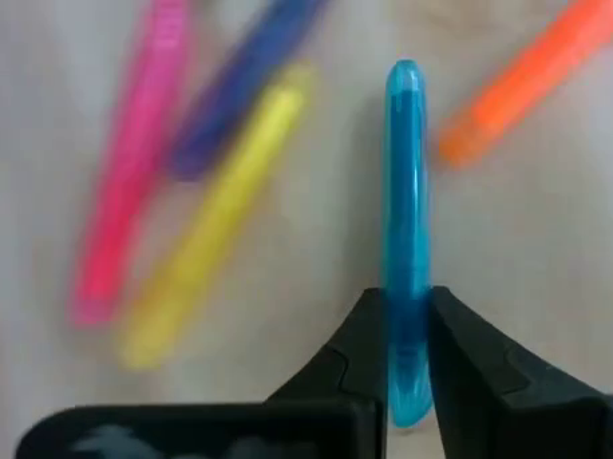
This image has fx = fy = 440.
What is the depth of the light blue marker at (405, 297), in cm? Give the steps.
Actual span ≈ 8.8 cm
Edges: (404, 60), (407, 427)
Span in the image = √((407 − 404)² + (427 − 60)²) = 367 px
Distance = focal length × actual span / span in the image = 440 × 8.8 / 367 = 10.6 cm
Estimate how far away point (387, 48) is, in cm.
11.1
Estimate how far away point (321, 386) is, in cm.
6.2
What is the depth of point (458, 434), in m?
0.079
